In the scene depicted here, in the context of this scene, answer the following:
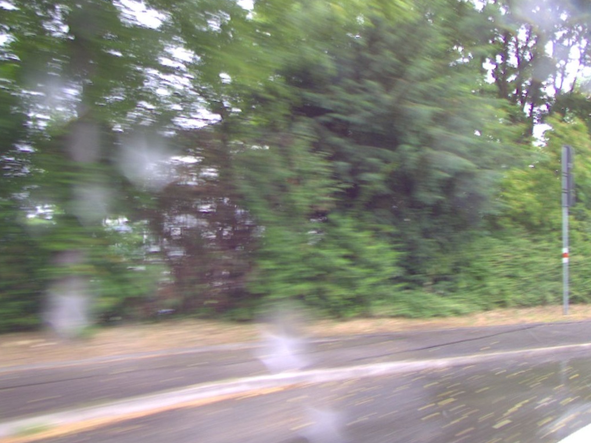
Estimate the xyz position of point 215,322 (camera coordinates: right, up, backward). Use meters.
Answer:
(-1.19, -1.46, -8.50)

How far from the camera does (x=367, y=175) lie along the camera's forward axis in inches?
386

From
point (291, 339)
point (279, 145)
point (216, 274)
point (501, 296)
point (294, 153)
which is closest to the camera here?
point (291, 339)

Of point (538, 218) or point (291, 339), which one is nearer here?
point (291, 339)

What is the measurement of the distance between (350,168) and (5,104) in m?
6.32

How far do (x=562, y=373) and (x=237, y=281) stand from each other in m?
8.65

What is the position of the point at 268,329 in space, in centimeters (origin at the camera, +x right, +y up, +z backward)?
(-41, -156, -859)

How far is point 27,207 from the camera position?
740 centimetres

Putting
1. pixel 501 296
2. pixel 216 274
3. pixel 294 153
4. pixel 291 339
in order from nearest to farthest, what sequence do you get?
pixel 291 339, pixel 294 153, pixel 216 274, pixel 501 296

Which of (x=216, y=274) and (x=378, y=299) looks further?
(x=378, y=299)

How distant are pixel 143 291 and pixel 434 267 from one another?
594 cm

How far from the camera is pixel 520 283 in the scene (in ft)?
42.8

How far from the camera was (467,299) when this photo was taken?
11886 mm

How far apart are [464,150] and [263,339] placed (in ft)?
18.2

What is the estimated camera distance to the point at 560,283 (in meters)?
13.9

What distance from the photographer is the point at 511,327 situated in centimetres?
1066

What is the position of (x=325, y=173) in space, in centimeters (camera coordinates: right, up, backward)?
(45, 73, -942)

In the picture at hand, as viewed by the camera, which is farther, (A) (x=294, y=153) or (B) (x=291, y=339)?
(A) (x=294, y=153)

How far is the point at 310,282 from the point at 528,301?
6264mm

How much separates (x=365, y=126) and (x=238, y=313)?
386cm

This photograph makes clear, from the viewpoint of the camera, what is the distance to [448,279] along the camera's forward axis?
457 inches

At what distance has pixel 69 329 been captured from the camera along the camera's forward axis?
6.49 meters

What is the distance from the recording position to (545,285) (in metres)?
13.5
